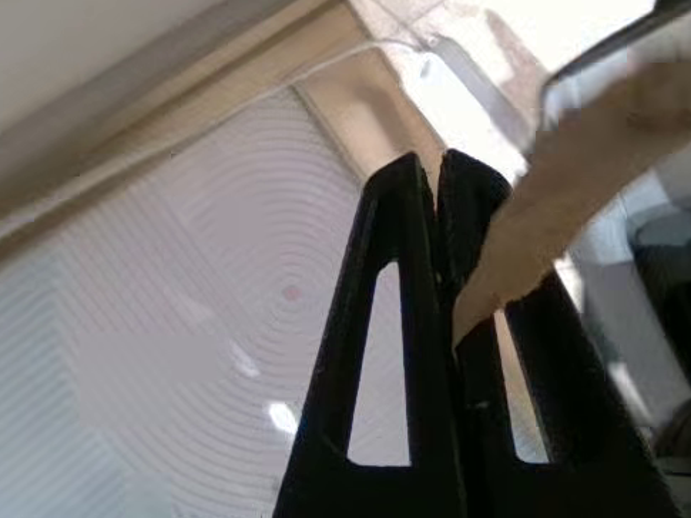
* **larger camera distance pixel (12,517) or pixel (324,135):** pixel (324,135)
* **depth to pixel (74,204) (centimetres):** 95
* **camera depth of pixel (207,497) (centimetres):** 98
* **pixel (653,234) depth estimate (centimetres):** 54
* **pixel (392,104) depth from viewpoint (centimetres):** 112
